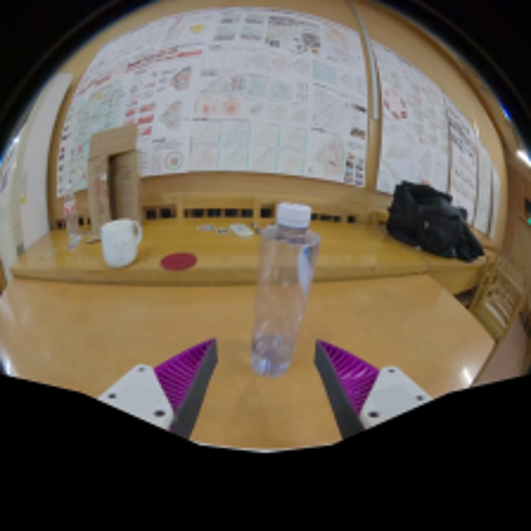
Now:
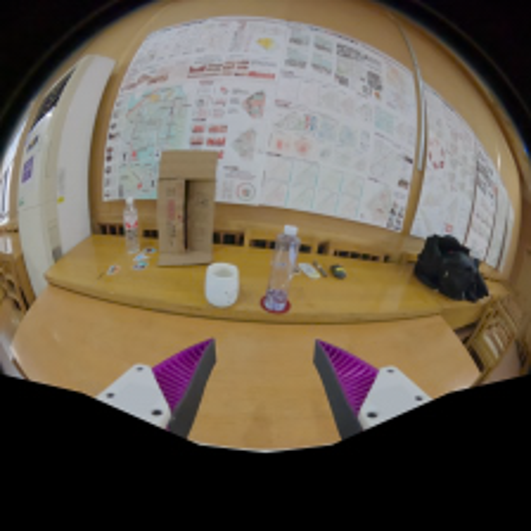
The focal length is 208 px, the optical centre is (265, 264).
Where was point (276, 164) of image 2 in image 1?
[203, 128]
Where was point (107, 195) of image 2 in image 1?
[60, 191]
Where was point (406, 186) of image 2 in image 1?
[362, 135]
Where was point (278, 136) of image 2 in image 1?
[204, 101]
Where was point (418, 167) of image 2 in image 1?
[374, 116]
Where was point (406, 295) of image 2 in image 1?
[375, 250]
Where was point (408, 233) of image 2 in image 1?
[374, 189]
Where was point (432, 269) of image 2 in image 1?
[408, 222]
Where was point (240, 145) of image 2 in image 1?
[167, 117]
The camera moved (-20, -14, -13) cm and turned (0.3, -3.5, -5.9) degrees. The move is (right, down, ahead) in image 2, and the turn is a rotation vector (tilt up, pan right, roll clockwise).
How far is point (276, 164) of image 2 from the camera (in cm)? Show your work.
In image 1: (203, 128)
Lens distortion: too large to triangulate
Depth ~ 83.3 cm
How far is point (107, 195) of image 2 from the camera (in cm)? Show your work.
In image 1: (60, 191)
Lens distortion: too large to triangulate
Depth ~ 80.0 cm
